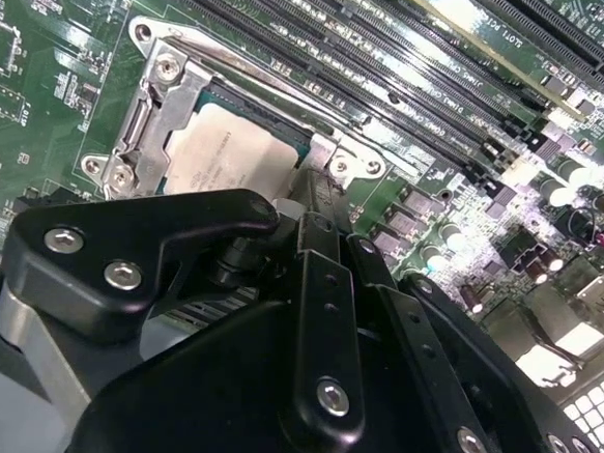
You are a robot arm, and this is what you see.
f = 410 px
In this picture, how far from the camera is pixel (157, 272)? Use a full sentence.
Along the camera's viewing axis, pixel (157, 272) is 7.4 cm out.
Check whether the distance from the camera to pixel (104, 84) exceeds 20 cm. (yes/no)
no
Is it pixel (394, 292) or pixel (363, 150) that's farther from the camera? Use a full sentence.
Depth comparison of pixel (394, 292) and pixel (363, 150): the farther is pixel (363, 150).
